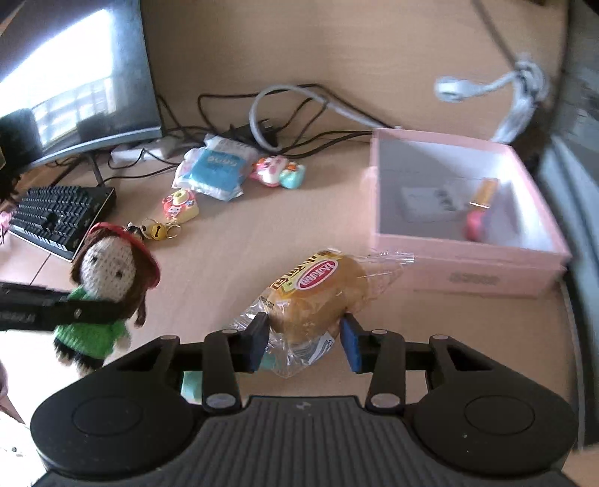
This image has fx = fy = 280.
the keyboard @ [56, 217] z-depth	35.1 centimetres
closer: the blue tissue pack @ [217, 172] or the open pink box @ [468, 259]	The open pink box
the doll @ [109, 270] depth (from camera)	17.7 centimetres
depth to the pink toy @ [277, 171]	37.0 centimetres
